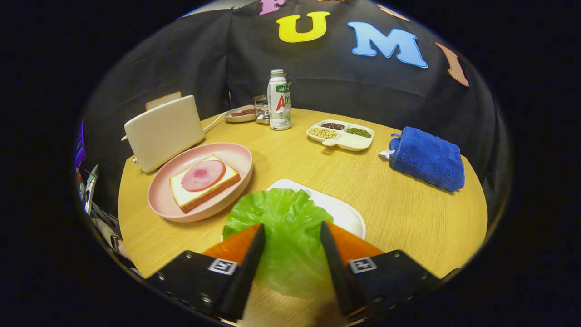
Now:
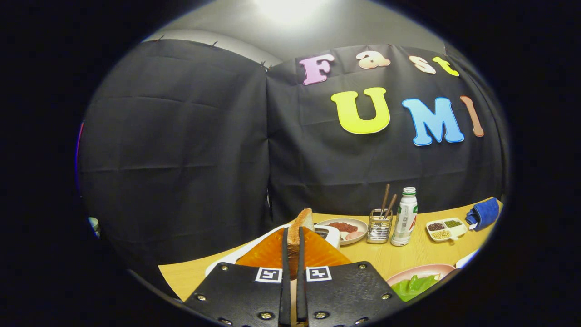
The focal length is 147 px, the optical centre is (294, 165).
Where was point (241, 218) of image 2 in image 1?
hidden
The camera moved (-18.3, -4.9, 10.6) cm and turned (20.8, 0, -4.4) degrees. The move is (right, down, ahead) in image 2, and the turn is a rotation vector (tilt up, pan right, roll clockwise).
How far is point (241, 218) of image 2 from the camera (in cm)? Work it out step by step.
Same point in image 1: hidden, so can't triangulate
Depth: about 67.0 cm
